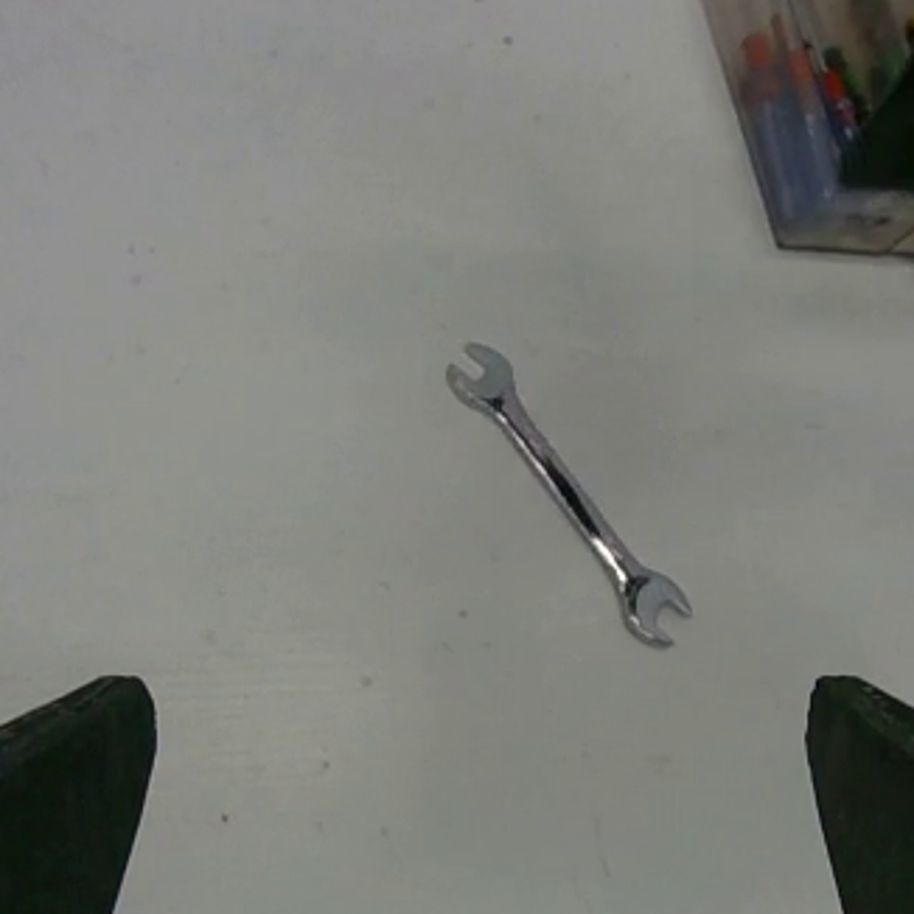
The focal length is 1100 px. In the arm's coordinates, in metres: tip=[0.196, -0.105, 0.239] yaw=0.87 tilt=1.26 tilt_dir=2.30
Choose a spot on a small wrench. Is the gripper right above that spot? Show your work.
Small wrench: at (492, 393)
Spot straight below the gripper: (203, 863)
Error right in the image: about 0.102 m
Error up in the image: about 0.200 m
Image right, in the arm's axes = (cos(yaw), sin(yaw)) = (cos(0.87), sin(0.87)) = (0.645, 0.764)
Image up, in the arm's axes = (-sin(yaw), cos(yaw)) = (-0.764, 0.645)
Move = error right * image right + error up * image up = 0.102 * (0.645, 0.764) + 0.200 * (-0.764, 0.645) = (-0.087, 0.207) m
Target = tip + move = (0.196, -0.105) + (-0.087, 0.207) = (0.109, 0.102) m
Distance to move = sqrt((-0.087)^2 + 0.207^2) = 0.225 m
Lined up (within 0.02 m)? 0.225 >= 0.02, so no
